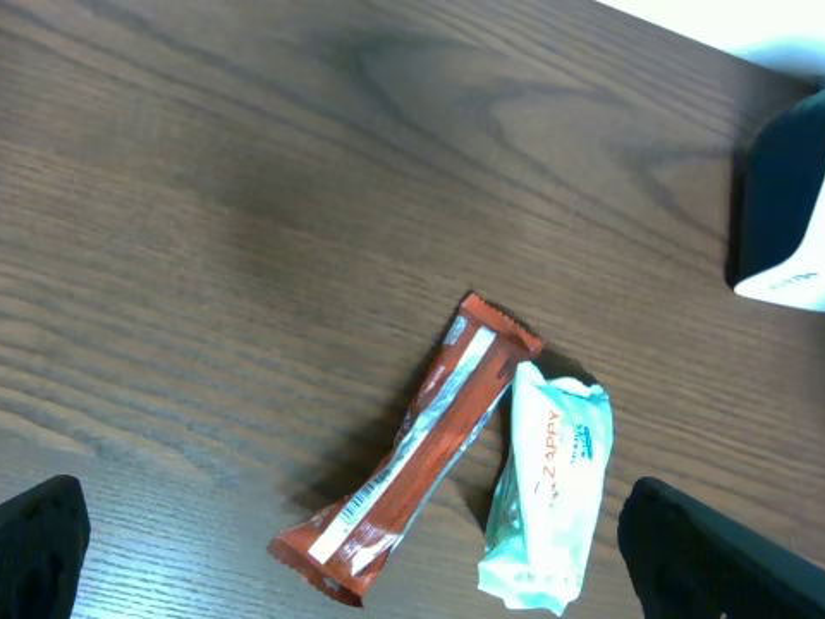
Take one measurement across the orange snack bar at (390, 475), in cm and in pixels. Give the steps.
Physical span ≈ 17.3 cm
Edges: (309, 582), (510, 318)
Span in the image = √((510 - 309)² + (582 - 318)²) = 332 px
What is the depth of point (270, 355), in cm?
29.7
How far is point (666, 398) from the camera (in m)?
0.337
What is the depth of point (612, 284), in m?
0.341
